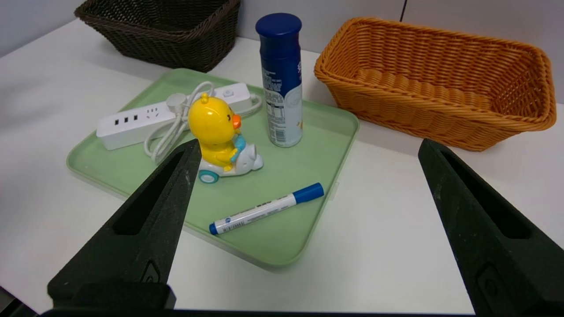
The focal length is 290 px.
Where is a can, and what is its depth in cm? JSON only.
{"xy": [279, 25], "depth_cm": 29.6}
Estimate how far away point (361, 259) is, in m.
0.314
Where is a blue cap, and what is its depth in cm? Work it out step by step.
Position in the image: (310, 193)
Edge pixels: (295, 198), (322, 188)
Size in the image = sqrt((322 - 295)^2 + (198 - 188)^2) = 29 px
True size: about 3.6 cm
Distance from the camera = focal length * true size / size in the image = 290 * 3.6 / 29 = 36.0 cm
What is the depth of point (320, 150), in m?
0.417
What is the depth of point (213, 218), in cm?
35.6
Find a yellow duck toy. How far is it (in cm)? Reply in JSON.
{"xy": [214, 122], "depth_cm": 31.3}
